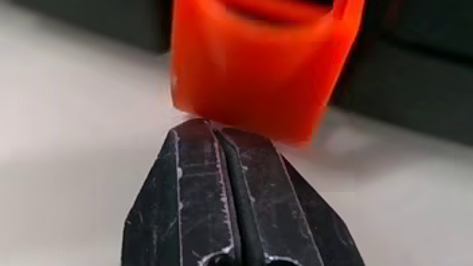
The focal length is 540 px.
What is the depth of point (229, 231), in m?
0.06
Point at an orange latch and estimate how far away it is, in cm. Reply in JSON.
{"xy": [262, 49], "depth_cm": 7.9}
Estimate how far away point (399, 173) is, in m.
0.10
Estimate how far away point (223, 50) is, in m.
0.08
